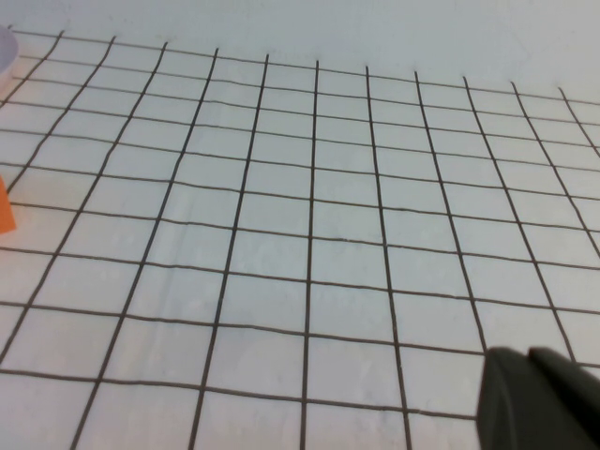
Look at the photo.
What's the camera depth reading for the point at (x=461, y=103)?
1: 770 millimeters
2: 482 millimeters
2

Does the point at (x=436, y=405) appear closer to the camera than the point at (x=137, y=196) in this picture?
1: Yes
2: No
1

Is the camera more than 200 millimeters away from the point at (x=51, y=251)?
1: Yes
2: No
1

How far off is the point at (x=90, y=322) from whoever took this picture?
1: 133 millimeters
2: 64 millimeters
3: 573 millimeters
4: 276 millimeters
4

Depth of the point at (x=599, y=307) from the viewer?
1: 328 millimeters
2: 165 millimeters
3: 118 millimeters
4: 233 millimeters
1

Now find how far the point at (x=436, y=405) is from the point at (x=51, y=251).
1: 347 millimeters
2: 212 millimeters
2

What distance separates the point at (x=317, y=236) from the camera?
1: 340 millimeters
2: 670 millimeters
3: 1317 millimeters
1

